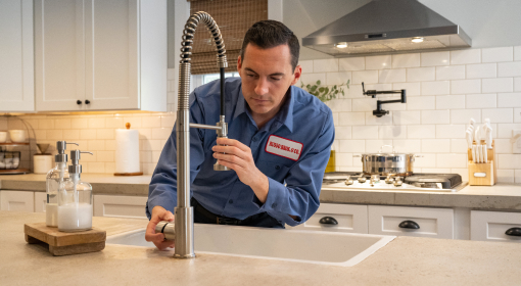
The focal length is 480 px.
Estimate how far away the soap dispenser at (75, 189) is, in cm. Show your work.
Opposite edges: (75, 150), (75, 231)
Actual size ≈ 19.6 cm
Size in the image = 231 - 150 = 81 px
Depth = focal length × actual size / size in the image = 480 × 19.6 / 81 = 116.1 cm
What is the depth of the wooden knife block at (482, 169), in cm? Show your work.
Opposite edges: (488, 148), (488, 185)
Actual size ≈ 20.7 cm
Size in the image = 185 - 148 = 37 px
Depth = focal length × actual size / size in the image = 480 × 20.7 / 37 = 268.5 cm
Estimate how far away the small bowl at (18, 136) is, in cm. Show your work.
Opposite edges: (9, 136), (26, 136)
Actual size ≈ 13.3 cm
Size in the image = 26 - 9 = 17 px
Depth = focal length × actual size / size in the image = 480 × 13.3 / 17 = 375.5 cm
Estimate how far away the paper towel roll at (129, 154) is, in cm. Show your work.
Opposite edges: (129, 128), (128, 174)
Actual size ≈ 34.8 cm
Size in the image = √((129 - 128)² + (174 - 128)²) = 46 px
Depth = focal length × actual size / size in the image = 480 × 34.8 / 46 = 363.1 cm
